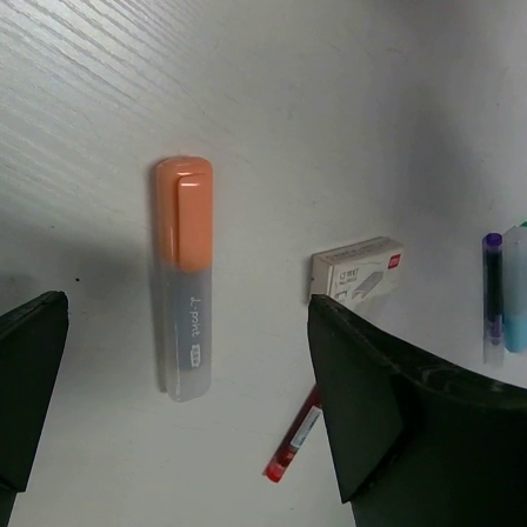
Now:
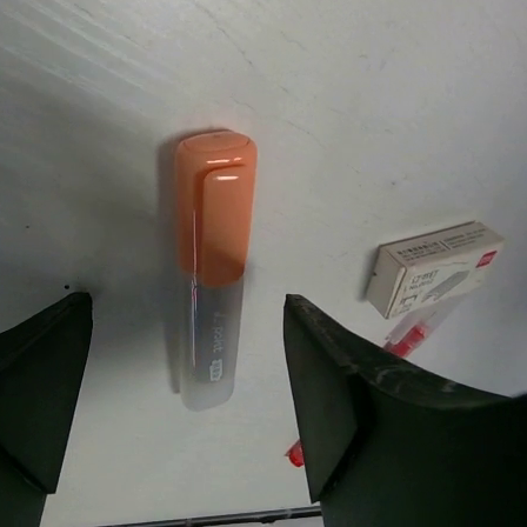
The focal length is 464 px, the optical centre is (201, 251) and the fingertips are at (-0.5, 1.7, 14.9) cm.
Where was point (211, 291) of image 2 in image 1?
[188, 277]
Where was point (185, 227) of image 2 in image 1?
[165, 224]
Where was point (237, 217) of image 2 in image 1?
[203, 215]
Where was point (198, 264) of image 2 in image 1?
[176, 253]
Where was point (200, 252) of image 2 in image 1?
[178, 243]
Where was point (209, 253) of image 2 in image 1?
[185, 244]
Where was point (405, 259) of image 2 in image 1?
[332, 260]
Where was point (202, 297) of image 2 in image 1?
[181, 282]
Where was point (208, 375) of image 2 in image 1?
[189, 361]
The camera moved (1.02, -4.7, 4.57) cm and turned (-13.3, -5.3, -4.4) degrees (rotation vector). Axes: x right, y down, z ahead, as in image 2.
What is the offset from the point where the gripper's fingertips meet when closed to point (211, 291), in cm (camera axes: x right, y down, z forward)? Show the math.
Same point in image 1: (188, 277)
Lens distortion: small
Without the rotation = (188, 277) rotated by (13.3, 5.3, 4.4) degrees = (233, 169)
Shift in y = 169 - 291 = -122 px
Pixels from centre = 169 - 251 = -82 px
Depth = (focal length * move down - pixels from centre * move ahead) / shift = (464 * (-4.7) - (-82) * 4.57) / (-122) = (-2180.8 - (-374.74)) / (-122) = -1806.06 / (-122) = 14.8 cm
Right of the camera = (x - centre x) * depth / focal length = (211 - 201) * 14.8 / 464 = 0.3 cm
Down from the camera = (y - centre y) * depth / focal length = (291 - 251) * 14.8 / 464 = 1.3 cm
From the fingertips = (right, down, depth) - fingertips = (0.3, 1.3, 14.8) - (-0.5, 1.7, 14.9) = (0.8, -0.4, -0.1) cm
Would closing now pinch that exact spot? yes
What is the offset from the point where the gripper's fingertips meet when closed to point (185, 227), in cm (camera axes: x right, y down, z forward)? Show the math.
Same point in image 1: (165, 224)
Lens distortion: small
Without the rotation = (165, 224) rotated by (13.3, 5.3, 4.4) degrees = (214, 112)
Shift in y = 112 - 227 = -115 px
Pixels from centre = 112 - 251 = -139 px
Depth = (focal length * move down - pixels from centre * move ahead) / shift = (464 * (-4.7) - (-139) * 4.57) / (-115) = (-2180.8 - (-635.23)) / (-115) = -1545.57 / (-115) = 13.4 cm
Right of the camera = (x - centre x) * depth / focal length = (185 - 201) * 13.4 / 464 = -0.5 cm
Down from the camera = (y - centre y) * depth / focal length = (227 - 251) * 13.4 / 464 = -0.7 cm
From the fingertips = (right, down, depth) - fingertips = (-0.5, -0.7, 13.4) - (-0.5, 1.7, 14.9) = (0.0, -2.4, -1.5) cm
Would closing now pinch that exact spot? no
